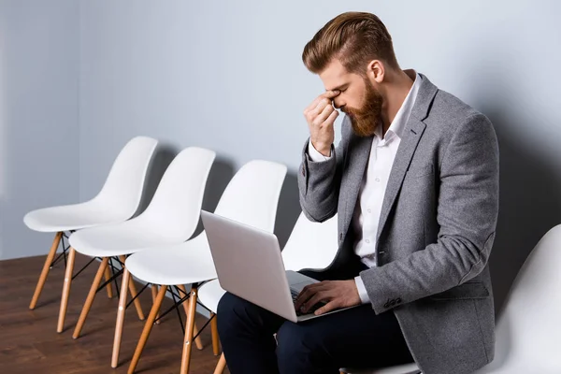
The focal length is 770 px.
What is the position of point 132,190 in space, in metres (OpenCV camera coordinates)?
(-0.69, 0.02, 3.56)

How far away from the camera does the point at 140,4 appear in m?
3.88

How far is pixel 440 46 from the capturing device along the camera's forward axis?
2279 millimetres

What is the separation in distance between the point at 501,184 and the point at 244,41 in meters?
1.39

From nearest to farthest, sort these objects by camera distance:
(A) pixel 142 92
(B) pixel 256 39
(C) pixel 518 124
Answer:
(C) pixel 518 124
(B) pixel 256 39
(A) pixel 142 92

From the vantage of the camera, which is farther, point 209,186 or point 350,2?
point 209,186

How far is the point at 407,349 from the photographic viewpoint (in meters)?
1.77

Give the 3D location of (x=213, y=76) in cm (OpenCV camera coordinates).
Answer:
(-29, -48, 336)

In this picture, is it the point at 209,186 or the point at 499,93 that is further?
the point at 209,186

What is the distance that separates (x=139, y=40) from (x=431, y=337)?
2.66 metres

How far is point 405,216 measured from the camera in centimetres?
179

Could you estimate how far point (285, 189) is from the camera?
9.98ft

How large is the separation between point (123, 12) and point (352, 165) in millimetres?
2441

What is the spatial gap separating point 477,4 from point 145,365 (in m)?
1.76

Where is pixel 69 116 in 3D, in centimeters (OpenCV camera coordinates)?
(-124, -42, 455)

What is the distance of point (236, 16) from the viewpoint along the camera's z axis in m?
3.19

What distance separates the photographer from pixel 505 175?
2127mm

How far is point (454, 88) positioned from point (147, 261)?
3.93 feet

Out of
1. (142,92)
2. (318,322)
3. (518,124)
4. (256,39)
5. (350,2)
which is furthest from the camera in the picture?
(142,92)

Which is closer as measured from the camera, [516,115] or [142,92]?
[516,115]

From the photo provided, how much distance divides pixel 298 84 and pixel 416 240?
123 cm

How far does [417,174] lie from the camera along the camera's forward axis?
1765 mm

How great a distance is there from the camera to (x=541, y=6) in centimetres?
197
